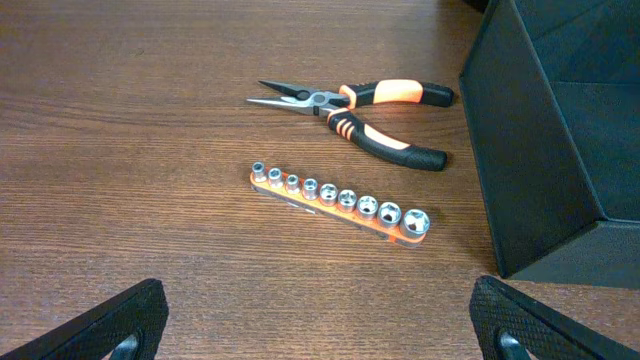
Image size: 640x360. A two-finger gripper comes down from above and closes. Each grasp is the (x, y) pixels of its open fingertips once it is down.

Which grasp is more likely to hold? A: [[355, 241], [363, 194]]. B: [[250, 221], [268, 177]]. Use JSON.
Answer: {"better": "A", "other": "finger_hits_object"}

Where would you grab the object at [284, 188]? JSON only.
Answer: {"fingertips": [[323, 229], [342, 185]]}

